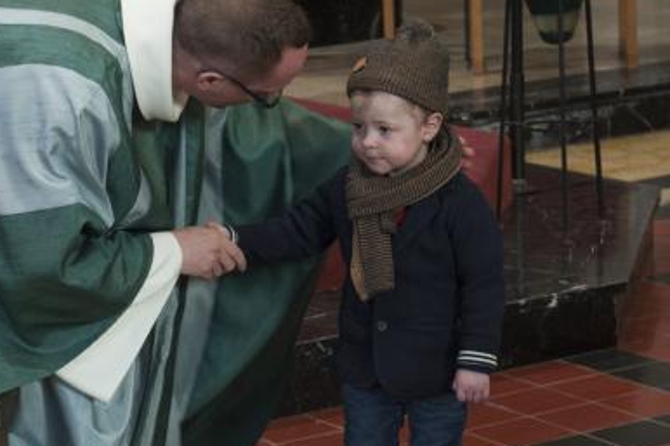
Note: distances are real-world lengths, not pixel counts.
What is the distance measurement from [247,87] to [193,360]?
591 mm

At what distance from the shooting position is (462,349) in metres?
3.90

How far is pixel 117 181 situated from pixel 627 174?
431cm

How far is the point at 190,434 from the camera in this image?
4.26 m

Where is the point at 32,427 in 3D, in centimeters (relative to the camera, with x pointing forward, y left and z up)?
(391, 52, -35)

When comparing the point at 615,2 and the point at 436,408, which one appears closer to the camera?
the point at 436,408

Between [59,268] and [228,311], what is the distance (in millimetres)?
520

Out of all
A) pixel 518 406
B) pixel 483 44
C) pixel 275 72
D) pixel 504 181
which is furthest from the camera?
pixel 483 44

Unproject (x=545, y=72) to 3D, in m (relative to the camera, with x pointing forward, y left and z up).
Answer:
(9.18, -0.84, 0.60)

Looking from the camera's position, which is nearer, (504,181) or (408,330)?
(408,330)

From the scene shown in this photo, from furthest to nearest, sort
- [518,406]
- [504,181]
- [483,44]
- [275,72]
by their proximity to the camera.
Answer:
[483,44], [504,181], [518,406], [275,72]

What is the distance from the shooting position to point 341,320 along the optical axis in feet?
13.4

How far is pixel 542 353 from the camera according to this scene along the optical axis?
5.68m

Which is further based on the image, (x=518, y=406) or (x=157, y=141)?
(x=518, y=406)

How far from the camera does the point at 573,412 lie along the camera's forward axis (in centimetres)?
526

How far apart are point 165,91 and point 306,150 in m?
0.46

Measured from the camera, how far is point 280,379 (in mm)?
4341

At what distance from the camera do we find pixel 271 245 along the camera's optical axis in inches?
162

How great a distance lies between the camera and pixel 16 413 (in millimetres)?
3922

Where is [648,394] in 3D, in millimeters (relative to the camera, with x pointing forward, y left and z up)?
(5379, -730, -401)

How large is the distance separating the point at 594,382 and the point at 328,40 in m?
4.83

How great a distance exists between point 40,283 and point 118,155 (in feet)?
0.89

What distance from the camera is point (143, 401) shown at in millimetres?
4032
